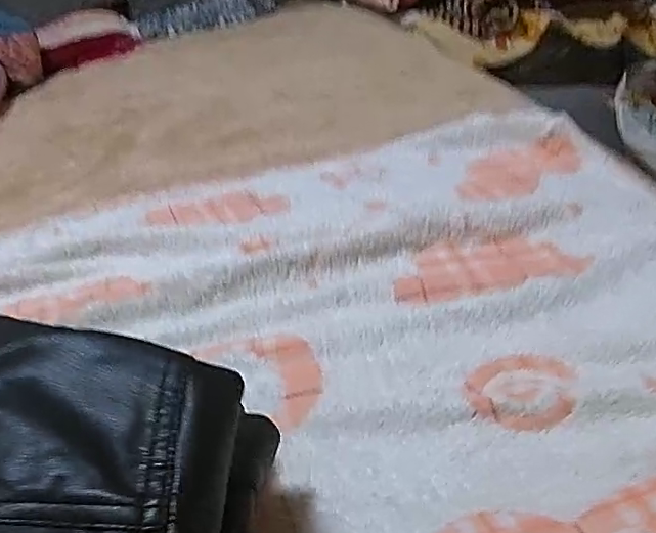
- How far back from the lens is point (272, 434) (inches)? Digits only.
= 10.4
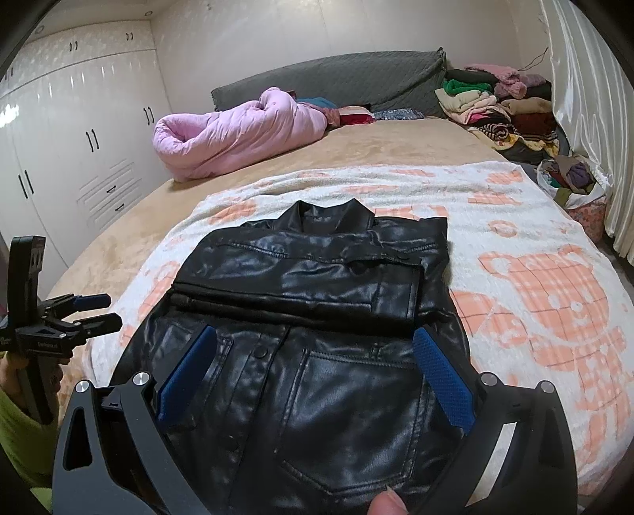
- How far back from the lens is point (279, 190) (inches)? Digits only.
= 25.4
